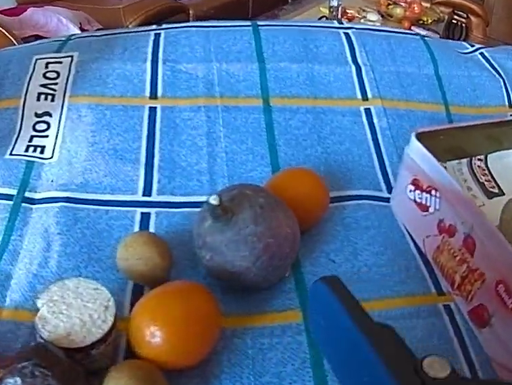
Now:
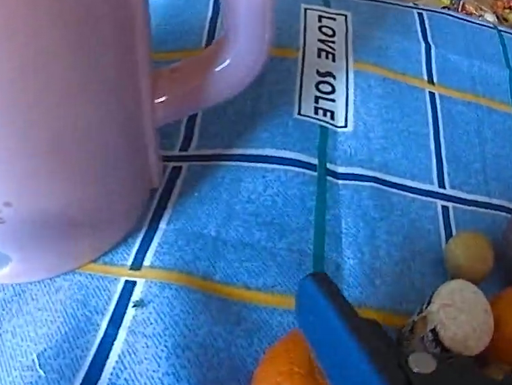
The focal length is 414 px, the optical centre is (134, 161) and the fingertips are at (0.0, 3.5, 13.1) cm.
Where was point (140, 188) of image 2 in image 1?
out of view
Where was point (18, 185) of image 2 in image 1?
out of view
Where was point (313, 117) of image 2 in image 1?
[22, 154]
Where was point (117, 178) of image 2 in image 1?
out of view
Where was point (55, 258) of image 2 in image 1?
out of view
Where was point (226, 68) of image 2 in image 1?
out of view
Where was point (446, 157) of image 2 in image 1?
[158, 166]
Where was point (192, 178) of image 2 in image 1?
out of view
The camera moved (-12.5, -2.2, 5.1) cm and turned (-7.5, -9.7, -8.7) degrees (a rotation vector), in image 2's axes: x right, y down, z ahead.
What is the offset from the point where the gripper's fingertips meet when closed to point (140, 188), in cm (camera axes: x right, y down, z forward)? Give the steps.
Match in image 1: out of view, so can't triangulate
Depth by eye: about 19.4 cm
Right of the camera = (x - centre x) * depth / focal length = (140 - 134) * 19.4 / 414 = 0.3 cm
Down from the camera = (y - centre y) * depth / focal length = (188 - 161) * 19.4 / 414 = 1.3 cm
From the fingertips = (right, down, depth) - fingertips = (0.3, 1.3, 19.4) - (0.0, 3.5, 13.1) = (0.3, -2.2, 6.3) cm
Would closing now pinch that exact spot? no
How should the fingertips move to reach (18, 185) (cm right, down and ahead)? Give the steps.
Match in image 1: out of view, so can't triangulate
Depth by eye: about 14.3 cm
Right of the camera = (x - centre x) * depth / focal length = (18 - 134) * 14.3 / 414 = -4.0 cm
Down from the camera = (y - centre y) * depth / focal length = (185 - 161) * 14.3 / 414 = 0.8 cm
From the fingertips = (right, down, depth) - fingertips = (-4.0, 0.8, 14.3) - (0.0, 3.5, 13.1) = (-4.0, -2.7, 1.2) cm
Would closing now pinch that exact spot? no
